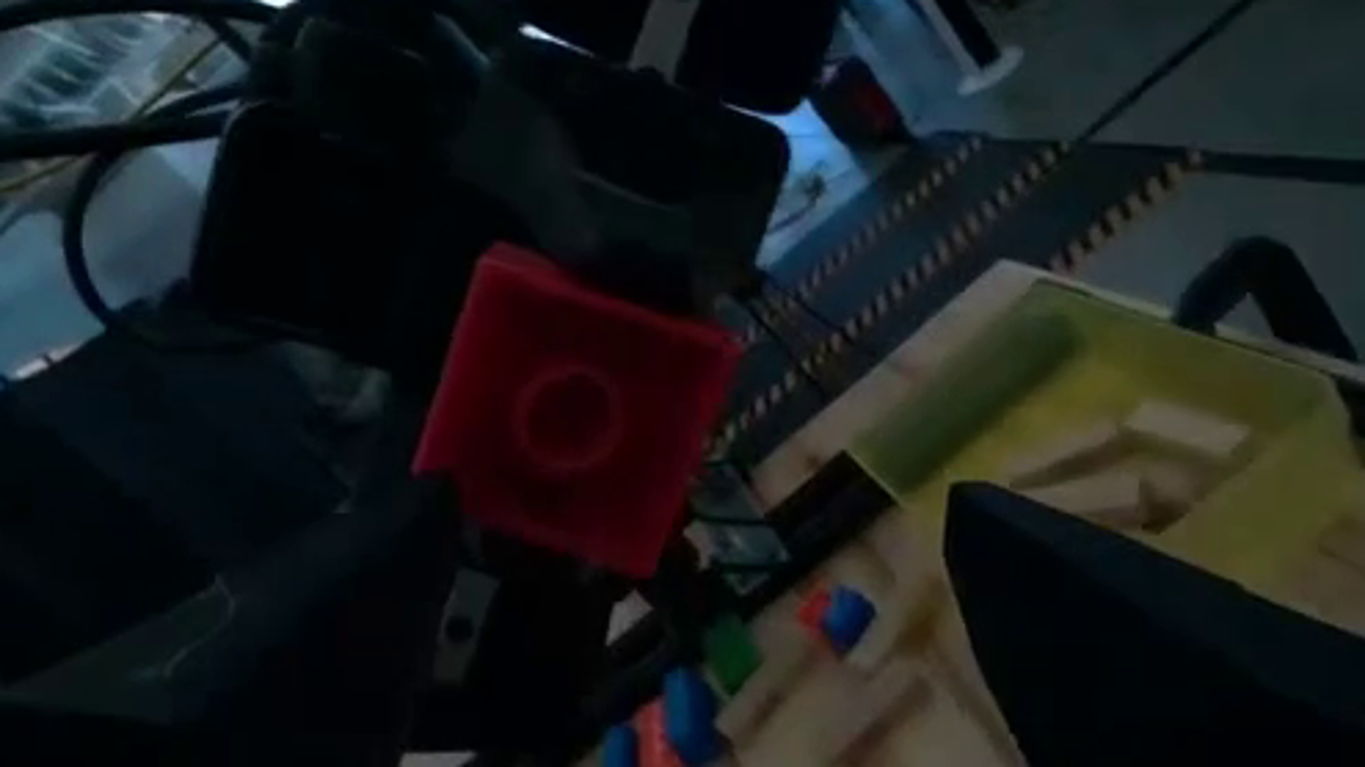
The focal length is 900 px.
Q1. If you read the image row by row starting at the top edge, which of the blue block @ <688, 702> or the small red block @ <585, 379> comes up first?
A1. the small red block

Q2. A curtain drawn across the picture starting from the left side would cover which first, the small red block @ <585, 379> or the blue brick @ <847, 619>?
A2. the small red block

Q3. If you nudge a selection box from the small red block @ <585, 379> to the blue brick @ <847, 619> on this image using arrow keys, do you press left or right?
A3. right

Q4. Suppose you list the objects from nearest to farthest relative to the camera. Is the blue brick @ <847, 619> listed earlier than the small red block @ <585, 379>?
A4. no

